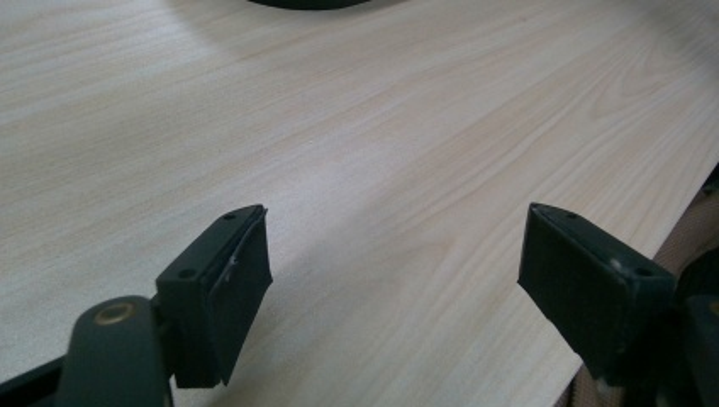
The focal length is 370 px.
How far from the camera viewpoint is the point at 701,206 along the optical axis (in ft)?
0.702

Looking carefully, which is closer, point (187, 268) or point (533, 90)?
point (187, 268)

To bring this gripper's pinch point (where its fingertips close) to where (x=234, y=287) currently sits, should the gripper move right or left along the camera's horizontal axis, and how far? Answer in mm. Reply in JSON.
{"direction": "left", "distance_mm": 36}

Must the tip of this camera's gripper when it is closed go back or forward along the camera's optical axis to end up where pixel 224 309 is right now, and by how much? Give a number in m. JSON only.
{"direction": "back", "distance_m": 0.042}

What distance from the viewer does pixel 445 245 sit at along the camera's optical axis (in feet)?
0.504

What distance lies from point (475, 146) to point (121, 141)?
0.504 feet

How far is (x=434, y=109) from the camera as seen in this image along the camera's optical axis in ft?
0.611

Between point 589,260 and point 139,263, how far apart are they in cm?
12.8

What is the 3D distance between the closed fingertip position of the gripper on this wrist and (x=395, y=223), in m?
0.039

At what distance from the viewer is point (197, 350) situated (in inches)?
2.63

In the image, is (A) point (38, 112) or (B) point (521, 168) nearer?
(A) point (38, 112)

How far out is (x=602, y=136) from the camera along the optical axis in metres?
0.213

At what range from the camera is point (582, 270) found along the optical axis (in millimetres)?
76

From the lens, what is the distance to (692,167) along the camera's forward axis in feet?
0.733

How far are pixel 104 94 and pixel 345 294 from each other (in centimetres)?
12.1

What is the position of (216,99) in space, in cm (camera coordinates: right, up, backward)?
(-6.0, 4.4, -15.5)

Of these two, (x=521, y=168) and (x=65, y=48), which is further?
(x=521, y=168)

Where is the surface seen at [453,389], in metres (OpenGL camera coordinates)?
(0.033, -0.065, -0.129)

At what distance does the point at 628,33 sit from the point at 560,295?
0.291m

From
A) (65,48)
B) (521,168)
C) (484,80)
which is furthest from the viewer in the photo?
(484,80)

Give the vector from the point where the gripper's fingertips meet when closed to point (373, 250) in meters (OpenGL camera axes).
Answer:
(-0.004, -0.011, -0.031)

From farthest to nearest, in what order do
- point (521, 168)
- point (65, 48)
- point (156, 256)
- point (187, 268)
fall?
1. point (521, 168)
2. point (65, 48)
3. point (156, 256)
4. point (187, 268)

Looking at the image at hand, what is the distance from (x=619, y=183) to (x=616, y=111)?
0.059 meters

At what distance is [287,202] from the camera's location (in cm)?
14.3

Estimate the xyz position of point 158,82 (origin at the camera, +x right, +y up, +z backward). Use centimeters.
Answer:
(-8.3, 5.0, -15.0)

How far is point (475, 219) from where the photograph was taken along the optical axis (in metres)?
0.163

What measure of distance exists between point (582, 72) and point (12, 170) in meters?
0.294
